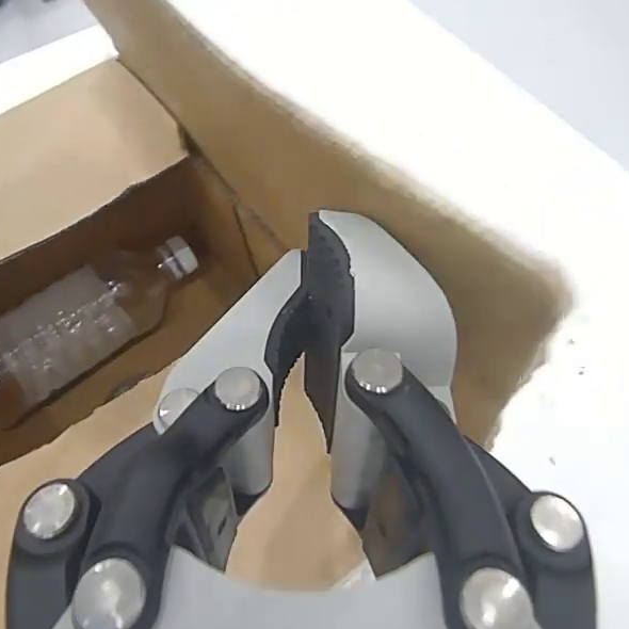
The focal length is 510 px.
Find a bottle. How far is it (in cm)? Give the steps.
Location: (37, 349)
Opposite edges: (47, 288), (95, 367)
Apparent size = √((95 - 47)² + (367 - 288)²) = 92 px
Real size ≈ 6.4 cm
Depth = focal length · real size / apparent size = 510 · 6.4 / 92 = 35.5 cm
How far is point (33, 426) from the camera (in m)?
0.36
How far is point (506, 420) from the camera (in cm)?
32.6
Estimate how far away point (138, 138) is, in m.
0.27
